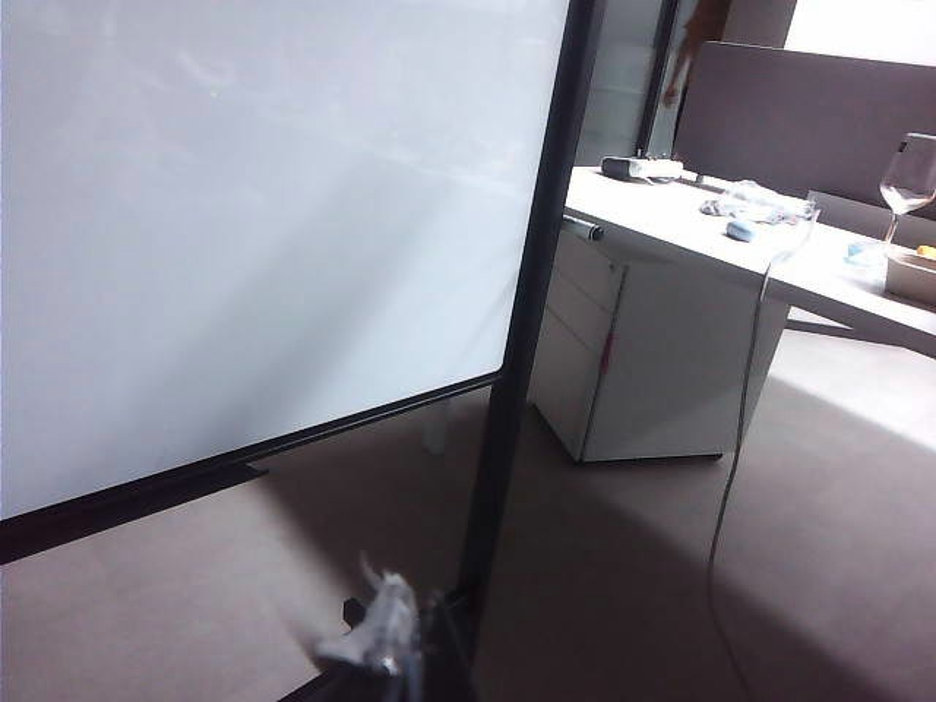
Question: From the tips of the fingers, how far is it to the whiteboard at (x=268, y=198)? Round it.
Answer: 17 in

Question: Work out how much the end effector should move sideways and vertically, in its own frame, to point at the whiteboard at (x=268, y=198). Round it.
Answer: left by 6 in, down by 2 in

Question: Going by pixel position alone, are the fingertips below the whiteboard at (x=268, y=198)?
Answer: yes

